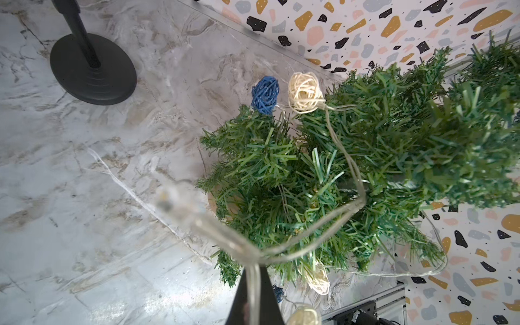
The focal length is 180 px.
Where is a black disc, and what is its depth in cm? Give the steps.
Position in the image: (103, 85)
Edge pixels: (82, 100), (103, 37)
Size in the image = sqrt((103 - 82)**2 + (100 - 37)**2) = 66 px
Physical size ~ 11.5 cm
Depth = focal length * physical size / size in the image = 180 * 11.5 / 66 = 31.4 cm
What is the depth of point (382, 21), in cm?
48.9
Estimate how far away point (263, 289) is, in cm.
7.2
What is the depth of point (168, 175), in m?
0.359
